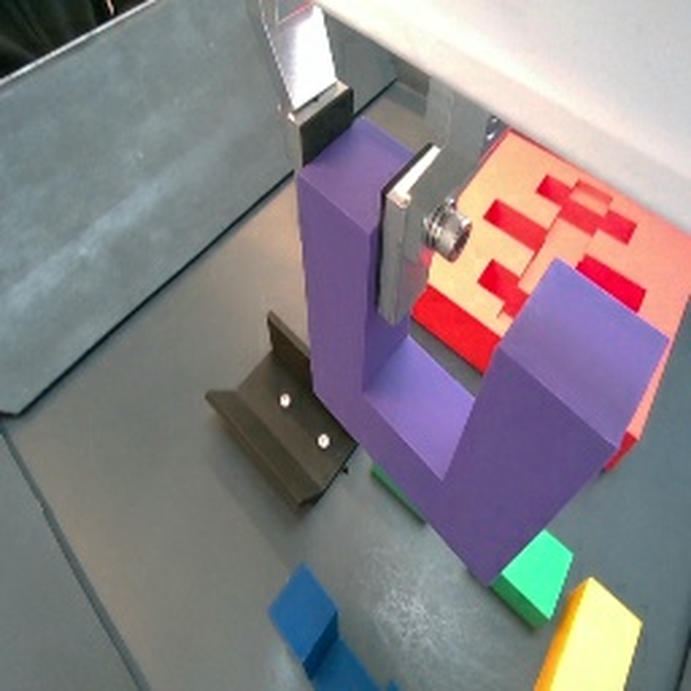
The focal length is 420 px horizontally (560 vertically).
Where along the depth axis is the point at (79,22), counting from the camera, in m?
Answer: Depth: 0.914 m.
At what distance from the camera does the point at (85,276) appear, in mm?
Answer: The point at (85,276) sits about 447 mm away.
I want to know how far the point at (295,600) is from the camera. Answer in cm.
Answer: Around 24.7 cm.
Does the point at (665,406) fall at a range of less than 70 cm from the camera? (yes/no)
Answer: yes
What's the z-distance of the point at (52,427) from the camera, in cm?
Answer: 41.1 cm, roughly.
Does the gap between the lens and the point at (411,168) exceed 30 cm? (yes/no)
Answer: no
